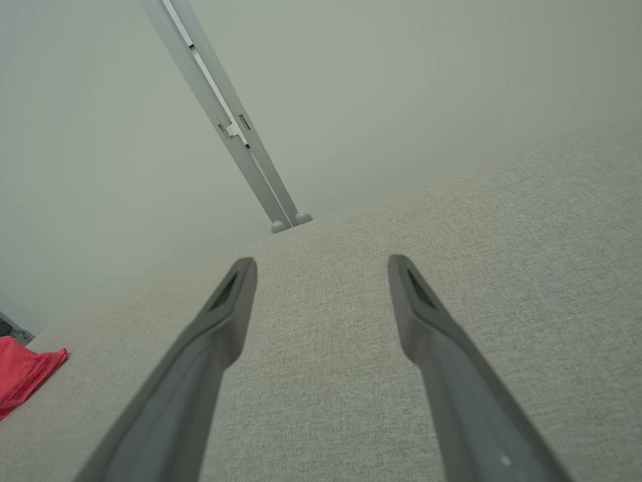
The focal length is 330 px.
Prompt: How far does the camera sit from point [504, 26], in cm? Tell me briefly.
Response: From where the picture was taken, point [504, 26] is about 60.9 cm away.

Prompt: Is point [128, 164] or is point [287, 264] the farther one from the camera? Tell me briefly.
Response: Between point [128, 164] and point [287, 264], the object deeper in the scene is point [128, 164].

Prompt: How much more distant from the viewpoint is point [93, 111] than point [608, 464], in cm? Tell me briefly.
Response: Compared with point [608, 464], point [93, 111] is farther from the lens by 56.2 cm.

